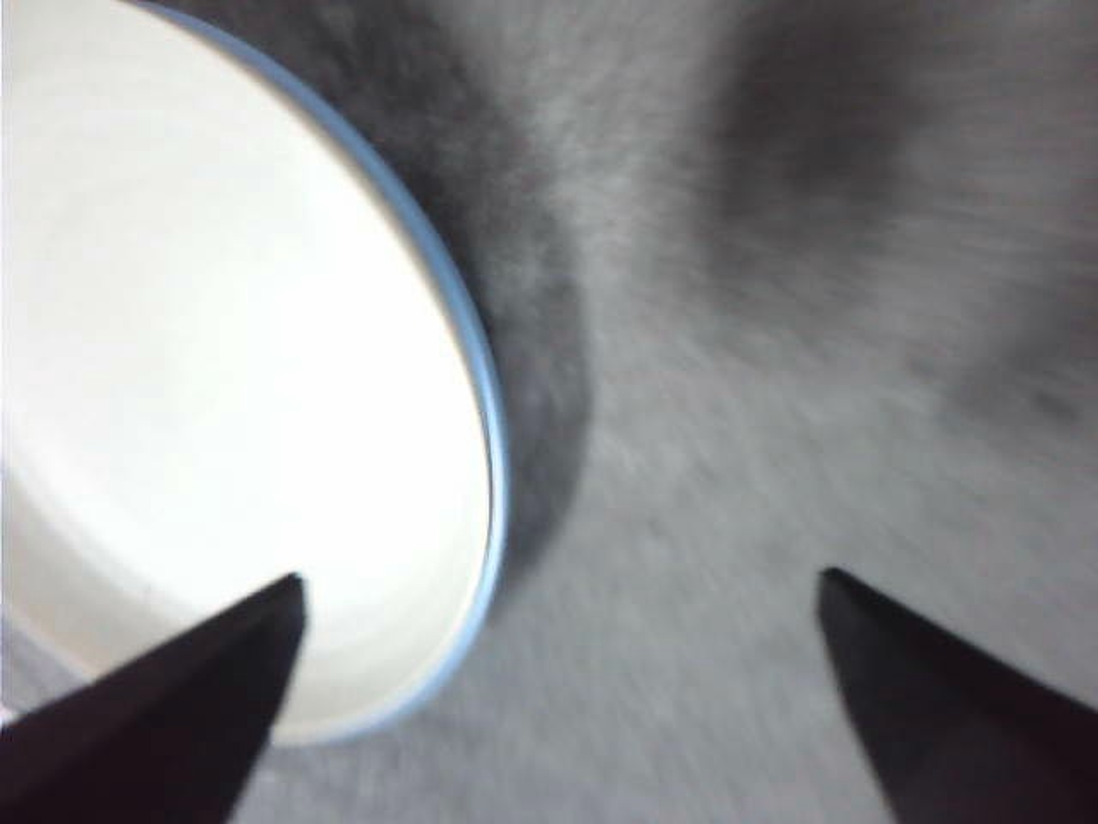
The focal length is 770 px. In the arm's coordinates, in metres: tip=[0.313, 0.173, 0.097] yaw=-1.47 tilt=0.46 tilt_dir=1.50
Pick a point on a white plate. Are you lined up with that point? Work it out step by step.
White plate: at (249, 385)
Where the gripper would land: (693, 462)
Offset right in the image ≈ -0.120 m
Offset up in the image ≈ 0.007 m
Image right, in the arm's axes = (cos(yaw), sin(yaw)) = (cos(-1.47), sin(-1.47)) = (0.101, -0.995)
Image up, in the arm's axes = (-sin(yaw), cos(yaw)) = (0.995, 0.101)
Move = offset right × image right + offset up × image up = -0.120 × (0.101, -0.995) + 0.007 × (0.995, 0.101) = (-0.005, 0.120) m
New position = tip + move = (0.313, 0.173) + (-0.005, 0.120) = (0.308, 0.293) m
Distance to move = √((-0.005)² + 0.120²) = 0.120 m
Lined up (within 0.02 m)? 0.120 ≥ 0.02, so no
